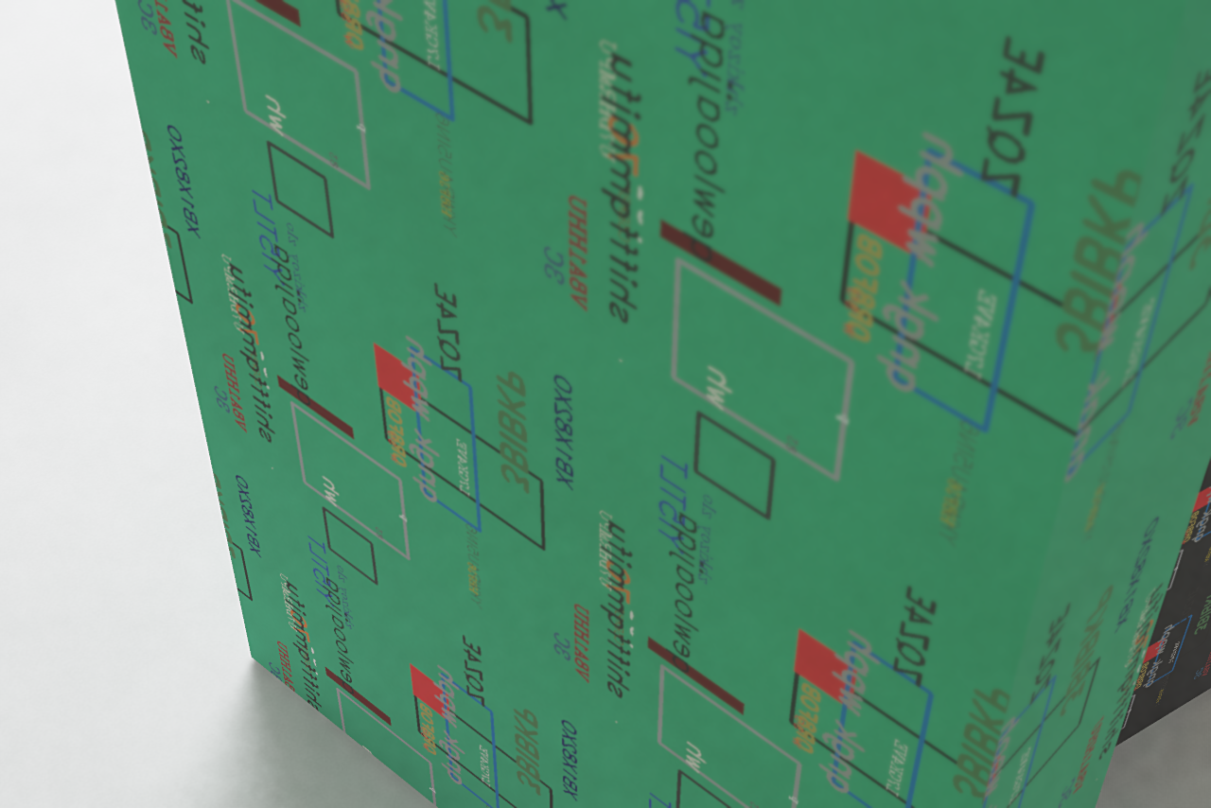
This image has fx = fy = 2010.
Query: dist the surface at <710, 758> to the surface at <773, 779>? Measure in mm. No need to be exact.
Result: ~15 mm
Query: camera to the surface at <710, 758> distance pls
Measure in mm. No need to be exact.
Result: ~357 mm
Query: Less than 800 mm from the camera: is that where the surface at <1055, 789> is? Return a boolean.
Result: true
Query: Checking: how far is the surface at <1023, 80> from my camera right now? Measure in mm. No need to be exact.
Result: ~220 mm
